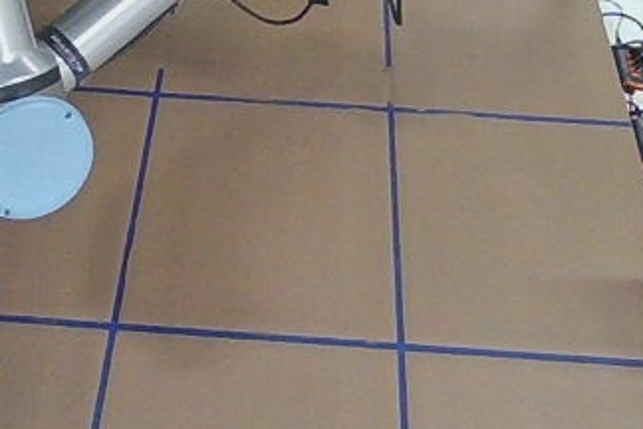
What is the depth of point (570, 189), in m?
1.15
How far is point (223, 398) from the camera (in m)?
0.97
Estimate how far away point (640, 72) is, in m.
1.37
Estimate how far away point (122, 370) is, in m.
0.99
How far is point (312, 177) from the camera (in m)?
1.16
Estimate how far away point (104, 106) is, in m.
1.24
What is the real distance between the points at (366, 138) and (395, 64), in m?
0.17
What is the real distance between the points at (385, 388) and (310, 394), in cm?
10.1
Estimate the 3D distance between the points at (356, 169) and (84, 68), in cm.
51.3
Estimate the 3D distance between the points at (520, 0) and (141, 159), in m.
0.78
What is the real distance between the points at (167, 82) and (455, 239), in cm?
53.9
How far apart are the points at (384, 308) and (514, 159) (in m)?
0.35
